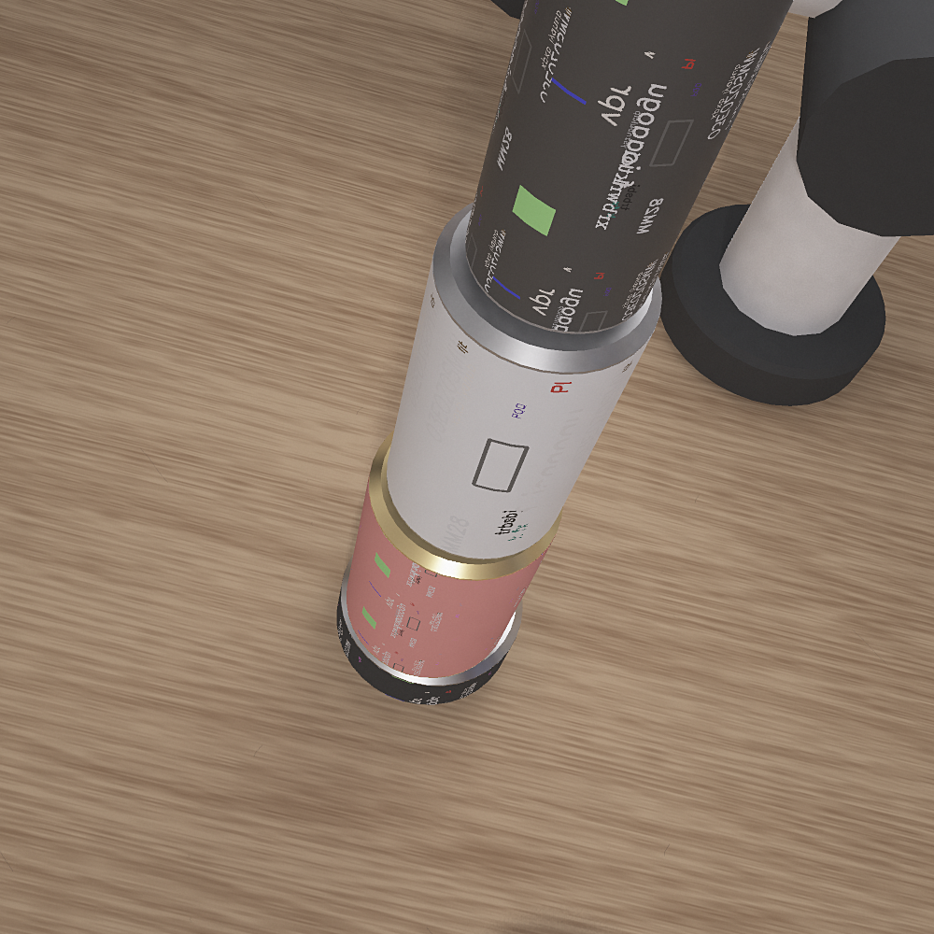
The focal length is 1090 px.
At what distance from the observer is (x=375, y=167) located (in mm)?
684

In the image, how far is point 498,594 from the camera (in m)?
0.410

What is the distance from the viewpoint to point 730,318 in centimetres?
62.3

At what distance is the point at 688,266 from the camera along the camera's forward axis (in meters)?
0.638

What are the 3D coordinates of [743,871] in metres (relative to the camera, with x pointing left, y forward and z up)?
(-0.126, 0.498, -0.184)

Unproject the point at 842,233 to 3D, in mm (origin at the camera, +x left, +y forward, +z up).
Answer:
(-191, 556, 119)

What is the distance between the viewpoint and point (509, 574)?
0.396 metres

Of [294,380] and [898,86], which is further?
[294,380]

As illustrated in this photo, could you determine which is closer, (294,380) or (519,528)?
(519,528)

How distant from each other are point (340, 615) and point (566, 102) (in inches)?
12.55

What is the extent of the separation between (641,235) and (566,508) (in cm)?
33.1

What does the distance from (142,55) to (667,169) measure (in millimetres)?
558

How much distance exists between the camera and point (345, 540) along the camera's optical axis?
1.797 feet

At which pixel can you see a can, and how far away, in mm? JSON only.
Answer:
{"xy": [499, 411], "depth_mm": 309}

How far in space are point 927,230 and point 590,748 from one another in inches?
11.57

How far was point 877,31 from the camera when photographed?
0.473m

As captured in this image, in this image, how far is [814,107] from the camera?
485 mm

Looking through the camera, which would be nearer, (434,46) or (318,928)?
(318,928)
